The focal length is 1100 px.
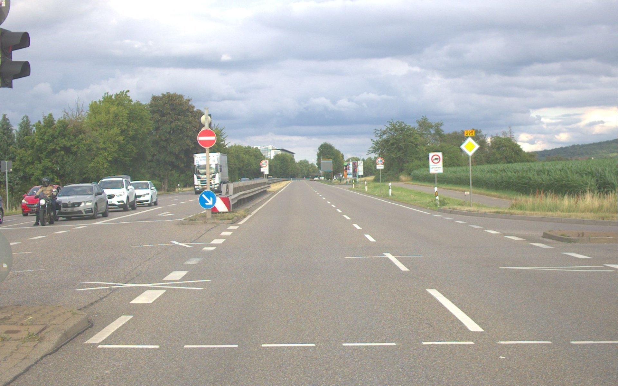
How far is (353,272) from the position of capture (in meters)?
17.7

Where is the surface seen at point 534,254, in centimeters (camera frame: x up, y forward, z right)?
(-128, 2167, 448)

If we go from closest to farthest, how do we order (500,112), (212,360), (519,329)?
(212,360) → (519,329) → (500,112)

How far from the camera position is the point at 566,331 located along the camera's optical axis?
10805mm

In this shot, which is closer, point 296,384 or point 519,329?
point 296,384

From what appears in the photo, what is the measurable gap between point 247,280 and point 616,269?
246 inches

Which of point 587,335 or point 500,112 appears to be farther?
point 500,112

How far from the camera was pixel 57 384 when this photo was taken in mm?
8057

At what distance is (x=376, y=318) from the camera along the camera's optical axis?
38.5 feet

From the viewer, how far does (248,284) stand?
1551cm

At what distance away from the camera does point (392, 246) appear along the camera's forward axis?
23743 millimetres

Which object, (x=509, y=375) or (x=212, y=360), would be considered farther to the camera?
(x=212, y=360)

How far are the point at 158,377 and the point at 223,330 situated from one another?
253cm

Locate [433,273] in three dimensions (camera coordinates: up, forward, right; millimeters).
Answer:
(-1313, 17281, 1979)

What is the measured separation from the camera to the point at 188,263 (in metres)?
19.2

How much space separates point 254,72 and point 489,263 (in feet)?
56.3

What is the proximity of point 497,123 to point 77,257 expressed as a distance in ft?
89.3

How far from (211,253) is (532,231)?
12278 mm

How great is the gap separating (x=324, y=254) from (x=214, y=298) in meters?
7.74

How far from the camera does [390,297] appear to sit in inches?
542

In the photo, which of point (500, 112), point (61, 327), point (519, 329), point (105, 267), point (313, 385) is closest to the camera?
point (313, 385)

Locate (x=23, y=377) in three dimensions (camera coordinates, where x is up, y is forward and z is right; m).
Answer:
(-1.41, 8.30, -2.13)

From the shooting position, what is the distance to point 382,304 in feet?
42.9
